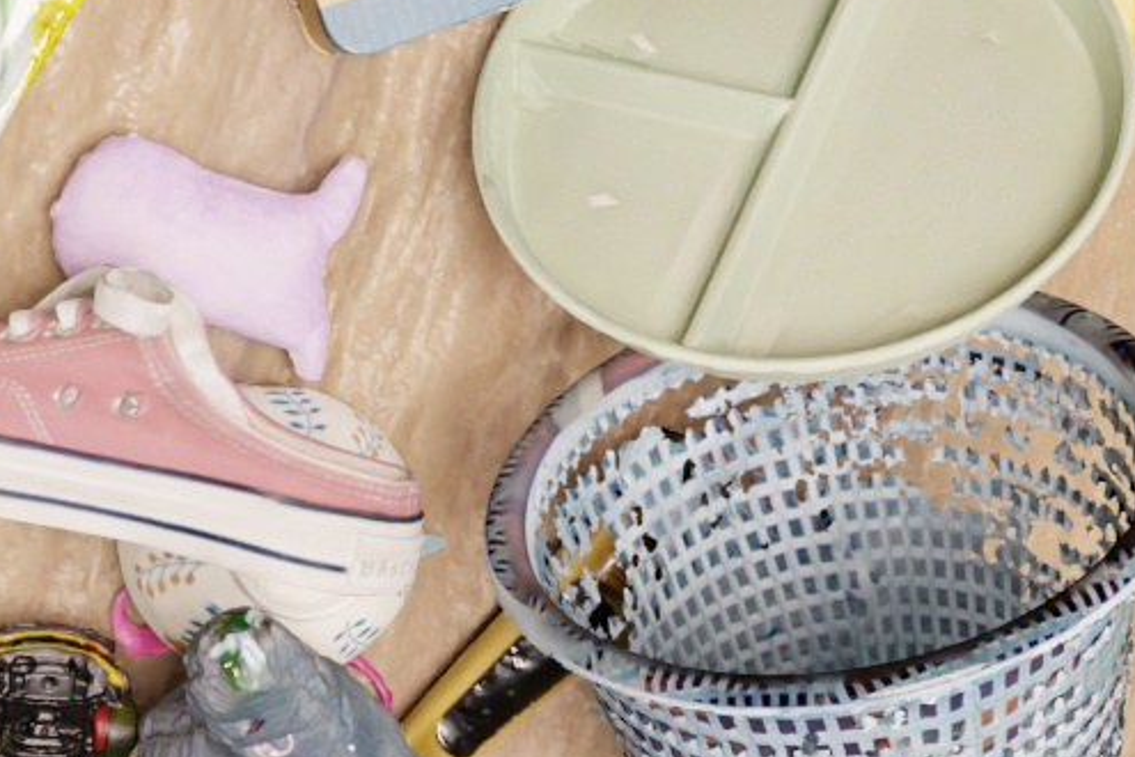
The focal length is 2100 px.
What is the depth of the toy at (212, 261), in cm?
75.2
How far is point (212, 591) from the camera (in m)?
0.738
